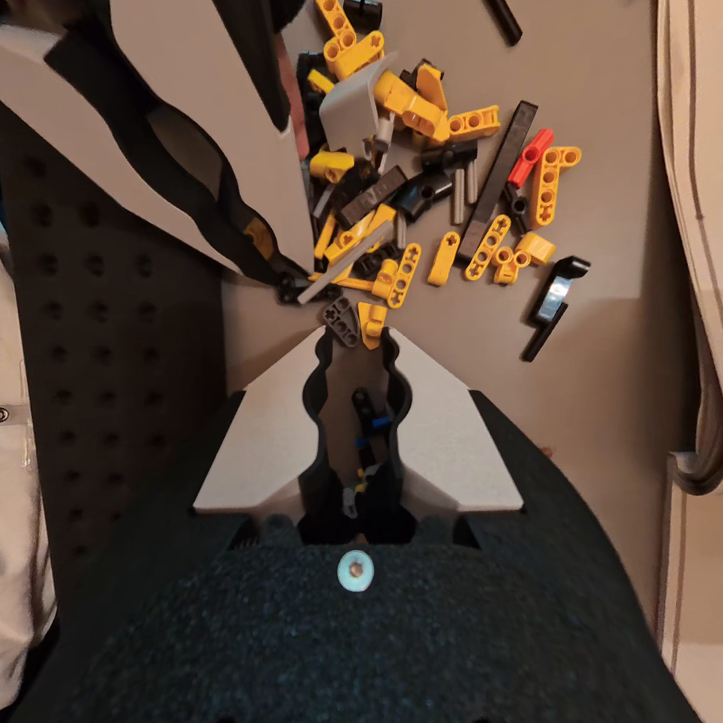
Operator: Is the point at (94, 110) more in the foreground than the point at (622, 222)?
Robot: yes
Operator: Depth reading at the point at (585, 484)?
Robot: 156 mm
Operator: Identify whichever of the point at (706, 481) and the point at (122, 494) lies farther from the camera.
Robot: the point at (122, 494)
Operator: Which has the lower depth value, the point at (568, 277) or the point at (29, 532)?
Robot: the point at (568, 277)
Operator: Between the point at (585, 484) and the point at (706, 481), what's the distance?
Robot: 43 mm
